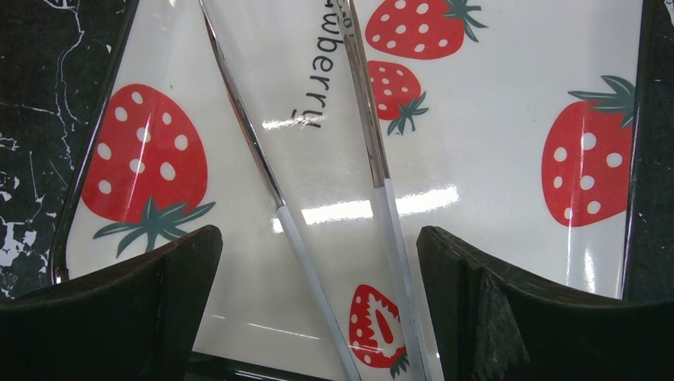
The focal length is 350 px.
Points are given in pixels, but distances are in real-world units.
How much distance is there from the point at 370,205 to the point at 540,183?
0.088m

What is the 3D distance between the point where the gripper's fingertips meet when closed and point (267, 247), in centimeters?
3.5

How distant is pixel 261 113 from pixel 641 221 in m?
0.205

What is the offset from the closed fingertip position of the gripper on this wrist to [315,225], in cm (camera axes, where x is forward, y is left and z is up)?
(2.3, 0.3, 0.1)

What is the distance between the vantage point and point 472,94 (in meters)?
0.182

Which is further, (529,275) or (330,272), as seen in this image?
(330,272)

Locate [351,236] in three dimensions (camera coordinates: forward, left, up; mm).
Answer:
(172, -7, -21)

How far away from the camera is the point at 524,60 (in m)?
0.185

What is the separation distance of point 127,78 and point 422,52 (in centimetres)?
15.5

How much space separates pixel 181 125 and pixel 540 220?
0.191 meters

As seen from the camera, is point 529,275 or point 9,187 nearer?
point 529,275

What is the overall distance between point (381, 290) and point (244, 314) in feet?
0.221

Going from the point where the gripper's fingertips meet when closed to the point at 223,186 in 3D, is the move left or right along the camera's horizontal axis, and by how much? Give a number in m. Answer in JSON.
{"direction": "left", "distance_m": 0.050}

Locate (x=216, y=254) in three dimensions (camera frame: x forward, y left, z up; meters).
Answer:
(0.145, 0.051, -0.025)

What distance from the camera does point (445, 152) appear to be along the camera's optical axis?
0.584 feet

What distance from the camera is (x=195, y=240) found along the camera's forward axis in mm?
123

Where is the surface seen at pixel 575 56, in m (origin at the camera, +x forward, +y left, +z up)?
(0.185, -0.129, 0.075)

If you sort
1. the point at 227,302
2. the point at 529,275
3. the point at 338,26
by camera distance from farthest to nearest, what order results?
the point at 338,26 → the point at 227,302 → the point at 529,275

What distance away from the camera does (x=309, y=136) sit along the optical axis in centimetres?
17.9

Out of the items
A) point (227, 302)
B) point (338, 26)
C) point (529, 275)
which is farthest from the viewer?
point (338, 26)

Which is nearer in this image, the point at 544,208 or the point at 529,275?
the point at 529,275

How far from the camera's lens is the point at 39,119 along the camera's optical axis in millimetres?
184

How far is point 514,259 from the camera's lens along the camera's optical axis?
0.558ft

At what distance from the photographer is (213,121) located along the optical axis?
18.0cm

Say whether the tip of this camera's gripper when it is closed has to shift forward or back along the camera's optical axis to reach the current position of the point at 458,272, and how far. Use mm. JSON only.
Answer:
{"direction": "back", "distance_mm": 45}

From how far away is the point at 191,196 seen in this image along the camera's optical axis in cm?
17.5

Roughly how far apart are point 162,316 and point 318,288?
81 mm
